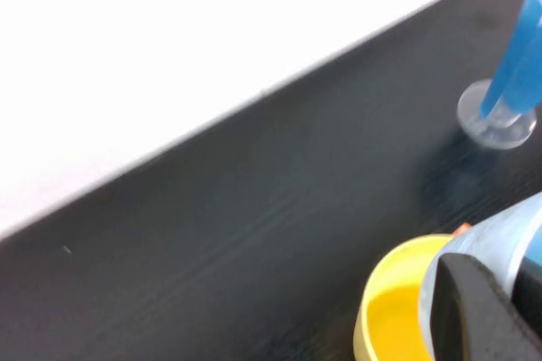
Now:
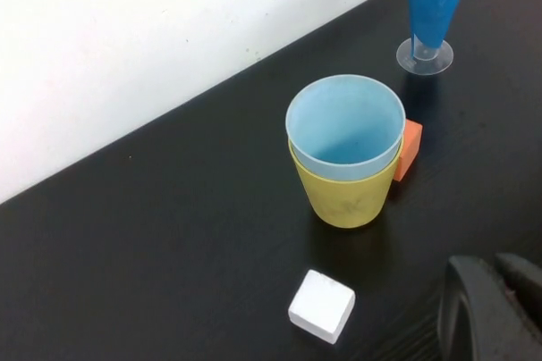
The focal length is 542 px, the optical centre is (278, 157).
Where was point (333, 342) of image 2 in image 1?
out of view
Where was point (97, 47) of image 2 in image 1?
[21, 87]
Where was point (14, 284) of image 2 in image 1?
out of view
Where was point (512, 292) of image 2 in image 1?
on the gripper
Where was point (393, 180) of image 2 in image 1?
hidden
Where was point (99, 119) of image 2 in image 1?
[20, 178]
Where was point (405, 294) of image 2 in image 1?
out of view
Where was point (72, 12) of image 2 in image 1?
out of view
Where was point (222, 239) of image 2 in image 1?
out of view
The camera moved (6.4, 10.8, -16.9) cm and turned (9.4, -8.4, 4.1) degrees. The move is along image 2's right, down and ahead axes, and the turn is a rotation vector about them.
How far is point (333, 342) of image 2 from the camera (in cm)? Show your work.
Same point in image 1: out of view, so can't triangulate
Depth ≈ 37.5 cm
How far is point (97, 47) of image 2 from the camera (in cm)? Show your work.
Same point in image 1: (21, 87)
Lens distortion: small
With the camera's turn undone = (21, 87) rotated by (-9.4, 8.4, -4.1) degrees = (113, 192)
Shift in y = 192 − 47 = 145 px
Pixels from centre = 192 − 157 = 35 px
Depth = (focal length × move down − pixels from centre × move ahead) ÷ shift = (542 × 10.8 − 35 × (-16.9)) ÷ 145 = (5853.6 − (-591.5)) ÷ 145 = 6445.1 ÷ 145 = 44.4 cm
